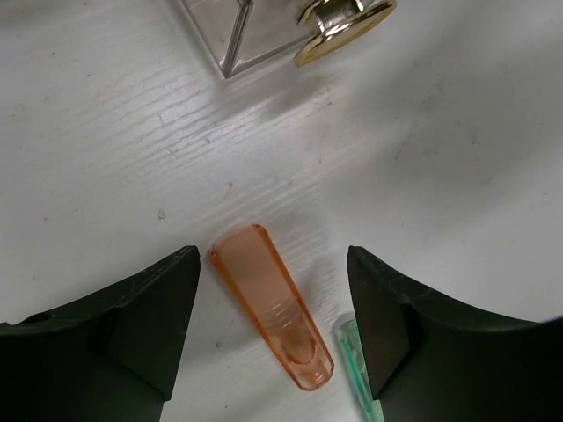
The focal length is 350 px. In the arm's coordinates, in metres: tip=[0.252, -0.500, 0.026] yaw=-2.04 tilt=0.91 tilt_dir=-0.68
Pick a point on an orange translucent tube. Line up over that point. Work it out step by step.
Orange translucent tube: pixel (247, 259)
Going straight down, the gripper lands at: (266, 251)
Offset right in the picture ≈ -0.008 m
Offset up in the picture ≈ -0.003 m
Picture right, in the arm's axes = (cos(yaw), sin(yaw)) = (cos(-2.04), sin(-2.04)) = (-0.452, -0.892)
Picture up, in the arm's axes = (-sin(yaw), cos(yaw)) = (0.892, -0.452)
Move = offset right · picture right + offset up · picture up = -0.008 · (-0.452, -0.892) + (-0.003) · (0.892, -0.452) = (0.001, 0.008) m
New position = tip + move = (0.252, -0.500) + (0.001, 0.008) = (0.253, -0.492) m
Distance to move = √(0.001² + 0.008²) = 0.008 m
Lined up to begin with (within 0.02 m)? 0.008 < 0.02, so yes
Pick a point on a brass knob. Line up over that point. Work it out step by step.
Brass knob: pixel (337, 22)
Going straight down, the gripper lands at: (266, 251)
Offset right in the picture ≈ 0.016 m
Offset up in the picture ≈ 0.082 m
Picture right, in the arm's axes = (cos(yaw), sin(yaw)) = (cos(-2.04), sin(-2.04)) = (-0.452, -0.892)
Picture up, in the arm's axes = (-sin(yaw), cos(yaw)) = (0.892, -0.452)
Move = offset right · picture right + offset up · picture up = 0.016 · (-0.452, -0.892) + 0.082 · (0.892, -0.452) = (0.066, -0.051) m
New position = tip + move = (0.252, -0.500) + (0.066, -0.051) = (0.318, -0.551) m
Distance to move = √(0.066² + (-0.051)²) = 0.083 m
Lined up to begin with (within 0.02 m)? 0.083 ≥ 0.02, so no
